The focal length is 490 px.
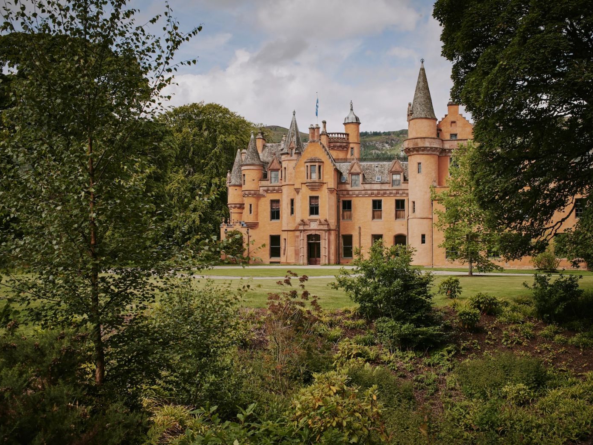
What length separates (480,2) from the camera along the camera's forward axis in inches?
514

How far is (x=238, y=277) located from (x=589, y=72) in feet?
52.1

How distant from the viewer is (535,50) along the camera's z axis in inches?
418

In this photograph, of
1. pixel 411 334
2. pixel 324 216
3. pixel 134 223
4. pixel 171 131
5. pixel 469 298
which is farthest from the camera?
pixel 324 216

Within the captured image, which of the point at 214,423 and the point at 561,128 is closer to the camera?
the point at 214,423

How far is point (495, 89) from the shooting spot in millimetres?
11256

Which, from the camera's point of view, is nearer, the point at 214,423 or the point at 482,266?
the point at 214,423

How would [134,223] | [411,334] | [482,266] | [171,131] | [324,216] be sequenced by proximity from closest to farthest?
[134,223], [171,131], [411,334], [482,266], [324,216]

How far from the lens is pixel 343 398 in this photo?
674 centimetres

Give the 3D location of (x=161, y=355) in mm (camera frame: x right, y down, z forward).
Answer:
(-1629, 1608, 5959)

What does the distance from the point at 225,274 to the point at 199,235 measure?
1756cm

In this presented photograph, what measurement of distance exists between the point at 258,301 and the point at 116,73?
8.98 m

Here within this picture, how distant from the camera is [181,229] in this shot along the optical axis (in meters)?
5.97

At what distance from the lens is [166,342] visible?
19.8 ft

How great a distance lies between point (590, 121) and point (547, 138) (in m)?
1.02

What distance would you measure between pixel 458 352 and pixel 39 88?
10388 millimetres

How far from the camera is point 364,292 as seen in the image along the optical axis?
512 inches

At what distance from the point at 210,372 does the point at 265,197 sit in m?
36.6

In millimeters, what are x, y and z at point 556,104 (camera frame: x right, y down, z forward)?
(6209, -2813, 11523)

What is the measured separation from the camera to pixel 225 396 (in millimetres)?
7306

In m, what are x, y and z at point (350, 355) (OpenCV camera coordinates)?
(1.23, 3.02, 11.09)

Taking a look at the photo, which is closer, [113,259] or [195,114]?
[113,259]

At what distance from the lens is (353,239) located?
41846 mm
